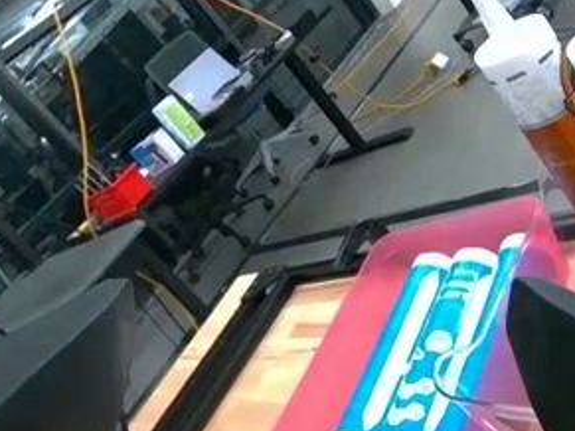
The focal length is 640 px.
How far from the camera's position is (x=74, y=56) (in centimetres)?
395.9

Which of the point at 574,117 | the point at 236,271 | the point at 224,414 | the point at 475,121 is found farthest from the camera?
the point at 236,271

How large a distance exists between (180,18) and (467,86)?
6.794 ft

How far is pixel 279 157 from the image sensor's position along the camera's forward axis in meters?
4.482

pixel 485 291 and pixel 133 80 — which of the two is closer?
pixel 485 291

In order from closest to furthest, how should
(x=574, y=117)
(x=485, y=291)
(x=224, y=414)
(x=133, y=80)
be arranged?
(x=574, y=117)
(x=485, y=291)
(x=224, y=414)
(x=133, y=80)

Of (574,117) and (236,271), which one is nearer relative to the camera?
(574,117)

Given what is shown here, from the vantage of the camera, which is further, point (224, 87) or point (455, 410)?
point (224, 87)

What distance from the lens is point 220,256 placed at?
384.0 centimetres

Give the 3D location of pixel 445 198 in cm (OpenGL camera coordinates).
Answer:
(63.8, 7.0, -260.7)

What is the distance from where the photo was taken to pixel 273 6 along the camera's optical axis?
491.6cm

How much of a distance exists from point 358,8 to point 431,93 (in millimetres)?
1996

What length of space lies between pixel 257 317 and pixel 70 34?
3618mm

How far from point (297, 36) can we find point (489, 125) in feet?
3.451

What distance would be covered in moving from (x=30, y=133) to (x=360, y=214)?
2.126m

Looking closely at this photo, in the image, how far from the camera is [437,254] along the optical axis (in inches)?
24.63

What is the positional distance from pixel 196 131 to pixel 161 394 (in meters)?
1.854

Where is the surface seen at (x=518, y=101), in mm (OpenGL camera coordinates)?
(149, 73, -413)

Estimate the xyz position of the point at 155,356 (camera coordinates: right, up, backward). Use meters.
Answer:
(-0.688, -0.731, -3.332)

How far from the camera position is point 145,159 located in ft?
8.488

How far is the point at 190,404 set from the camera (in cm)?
80.8

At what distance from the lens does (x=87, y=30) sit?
13.226ft

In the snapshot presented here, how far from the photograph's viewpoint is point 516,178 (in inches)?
93.47
